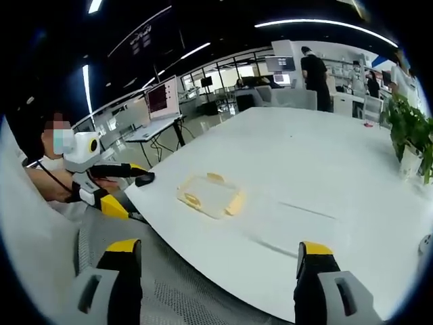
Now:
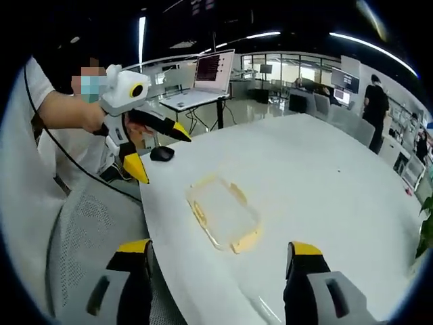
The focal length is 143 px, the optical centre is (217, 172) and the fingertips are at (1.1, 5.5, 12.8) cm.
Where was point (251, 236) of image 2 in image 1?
[236, 198]
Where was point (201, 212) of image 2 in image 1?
[194, 198]
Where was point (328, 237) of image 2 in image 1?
[302, 180]
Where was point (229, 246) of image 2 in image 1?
[224, 213]
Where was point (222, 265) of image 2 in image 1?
[225, 227]
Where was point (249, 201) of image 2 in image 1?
[225, 179]
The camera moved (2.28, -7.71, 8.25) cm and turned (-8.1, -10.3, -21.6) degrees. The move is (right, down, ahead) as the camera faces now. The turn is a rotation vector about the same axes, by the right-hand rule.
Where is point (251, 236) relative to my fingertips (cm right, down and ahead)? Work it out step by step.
Same point in image 1: (236, 198)
Lens distortion: too large to triangulate
Estimated depth ≈ 24.0 cm
Right of the camera ≈ 6.2 cm
Down from the camera ≈ 11.7 cm
Offset = (right, down, depth) − fingertips = (6.2, 11.7, 24.0) − (1.1, 5.5, 12.8) = (5.1, 6.2, 11.2) cm
Would closing now pinch that exact spot? no
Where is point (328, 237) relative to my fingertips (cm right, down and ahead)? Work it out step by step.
Same point in image 1: (302, 180)
Lens distortion: too large to triangulate
Estimated depth ≈ 21.2 cm
Right of the camera ≈ 23.7 cm
Down from the camera ≈ 13.9 cm
Offset = (right, down, depth) − fingertips = (23.7, 13.9, 21.2) − (1.1, 5.5, 12.8) = (22.6, 8.4, 8.4) cm
Would closing now pinch that exact spot? no
